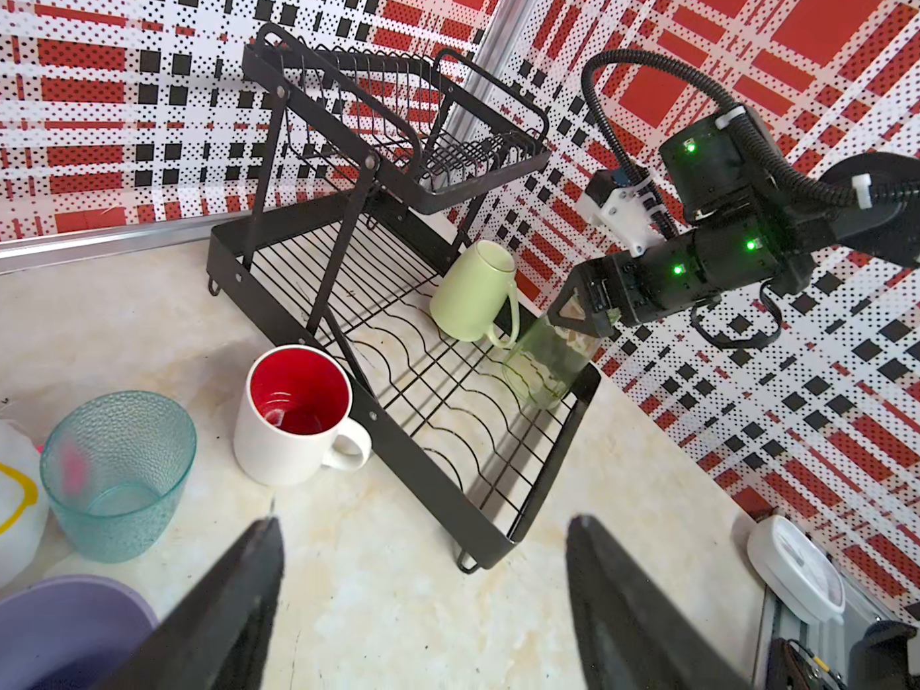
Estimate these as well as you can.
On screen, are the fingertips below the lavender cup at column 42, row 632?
No.

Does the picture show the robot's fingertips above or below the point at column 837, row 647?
The robot's fingertips appear above the point at column 837, row 647 in the picture.

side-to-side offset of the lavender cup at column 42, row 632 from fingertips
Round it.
From here, 18 cm to the left.

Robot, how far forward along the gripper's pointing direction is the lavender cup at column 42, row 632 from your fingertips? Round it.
About 5 cm, forward only.

